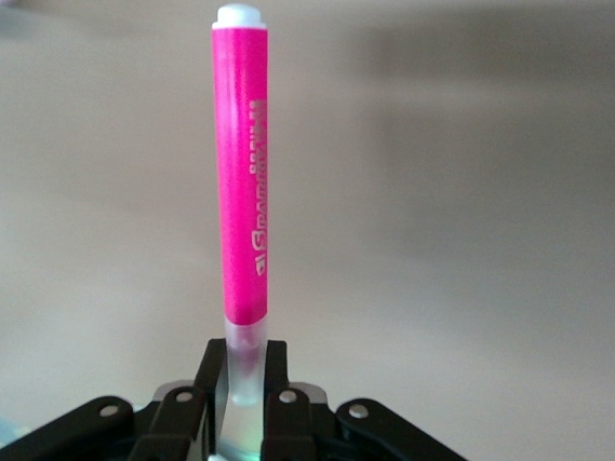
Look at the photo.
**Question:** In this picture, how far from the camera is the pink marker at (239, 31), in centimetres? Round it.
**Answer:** Around 10 centimetres

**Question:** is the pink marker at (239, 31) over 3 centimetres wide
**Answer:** No

